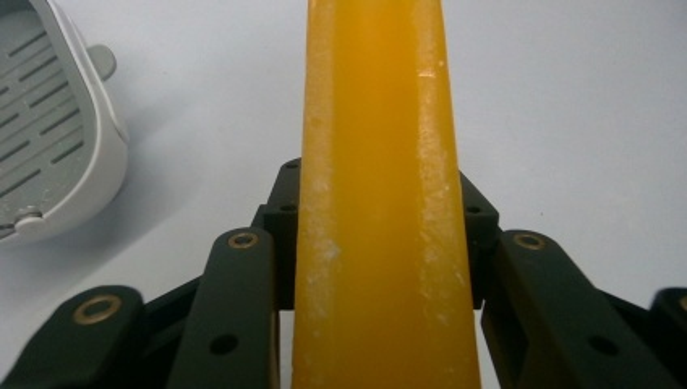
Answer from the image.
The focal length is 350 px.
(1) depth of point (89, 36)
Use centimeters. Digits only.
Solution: 22.0
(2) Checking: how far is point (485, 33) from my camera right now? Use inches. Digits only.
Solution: 9.7
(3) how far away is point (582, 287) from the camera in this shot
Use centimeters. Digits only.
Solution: 6.2
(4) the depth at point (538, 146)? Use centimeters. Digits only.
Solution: 22.2
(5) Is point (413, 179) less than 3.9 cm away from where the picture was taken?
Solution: No
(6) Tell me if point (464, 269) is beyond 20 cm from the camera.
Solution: No
